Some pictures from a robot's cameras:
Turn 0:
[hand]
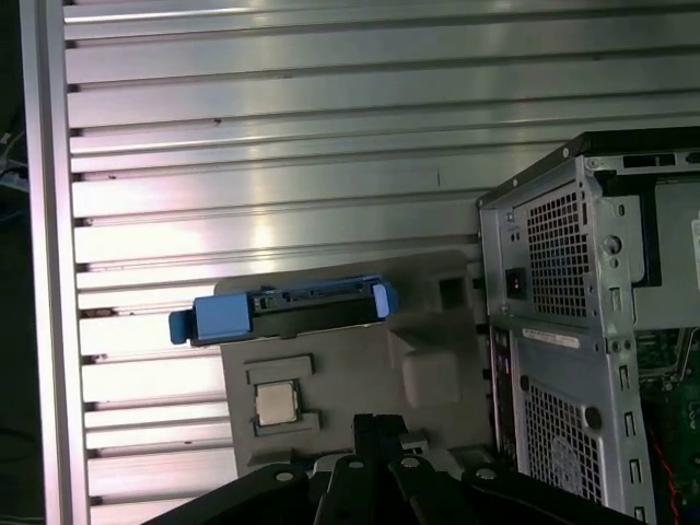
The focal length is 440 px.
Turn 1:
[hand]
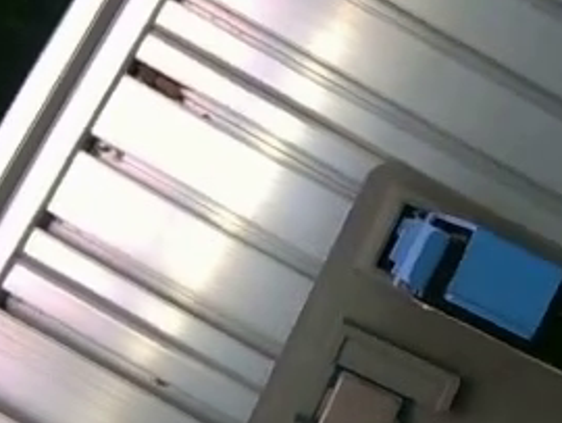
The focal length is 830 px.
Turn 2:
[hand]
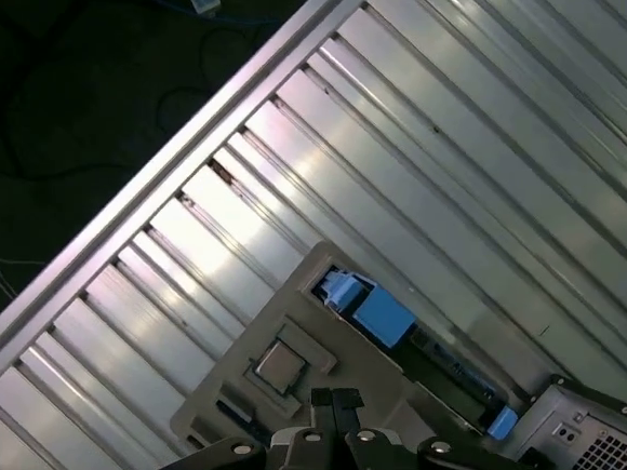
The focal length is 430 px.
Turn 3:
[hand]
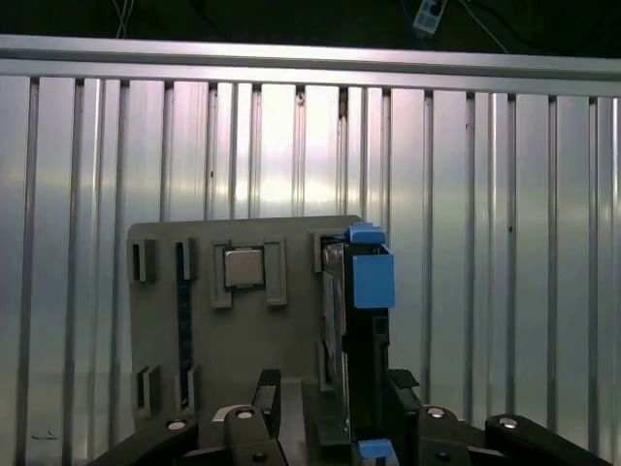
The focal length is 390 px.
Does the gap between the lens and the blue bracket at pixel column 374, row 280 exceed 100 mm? yes
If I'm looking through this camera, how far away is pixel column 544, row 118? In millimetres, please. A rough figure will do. 364
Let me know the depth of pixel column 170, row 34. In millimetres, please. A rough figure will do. 1172
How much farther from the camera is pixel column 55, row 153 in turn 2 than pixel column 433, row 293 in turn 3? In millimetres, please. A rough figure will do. 815
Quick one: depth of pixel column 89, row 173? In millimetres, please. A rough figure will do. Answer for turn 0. 384
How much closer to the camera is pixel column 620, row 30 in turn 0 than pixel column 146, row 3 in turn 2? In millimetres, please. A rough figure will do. 811
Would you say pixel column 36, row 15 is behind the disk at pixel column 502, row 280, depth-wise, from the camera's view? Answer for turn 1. yes
